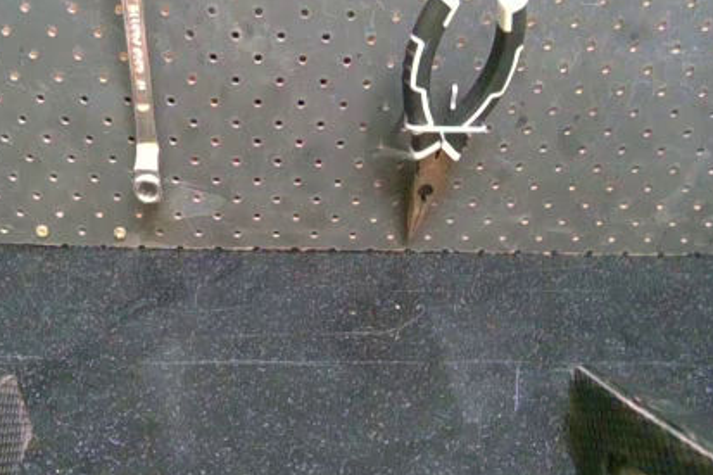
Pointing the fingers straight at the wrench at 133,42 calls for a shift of 9.7 cm to the left and 1.4 cm up.
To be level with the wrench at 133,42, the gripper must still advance 23.7 cm.
